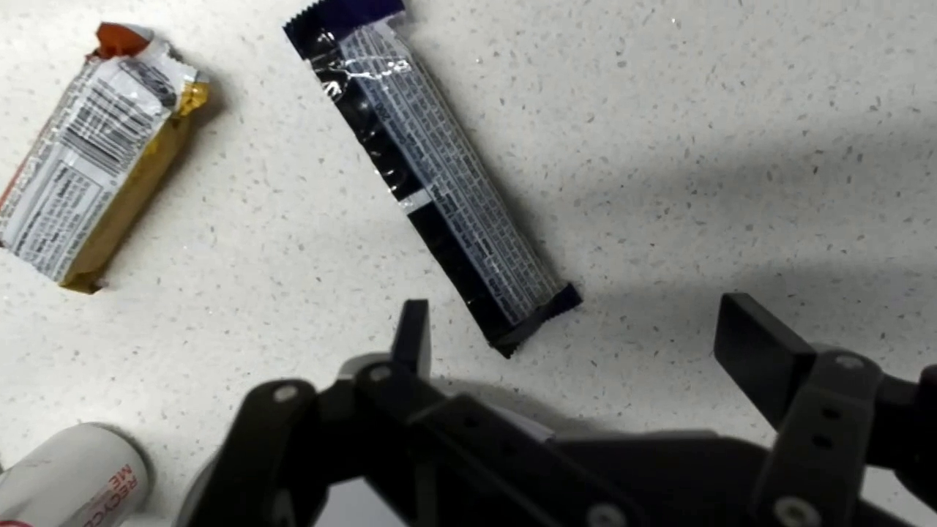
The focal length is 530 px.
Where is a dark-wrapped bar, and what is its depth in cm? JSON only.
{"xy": [446, 183], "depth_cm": 21.0}
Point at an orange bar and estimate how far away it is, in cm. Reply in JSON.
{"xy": [94, 165], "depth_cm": 21.1}
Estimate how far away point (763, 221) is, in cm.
22.5
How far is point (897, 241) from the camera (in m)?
0.224
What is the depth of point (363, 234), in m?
0.240
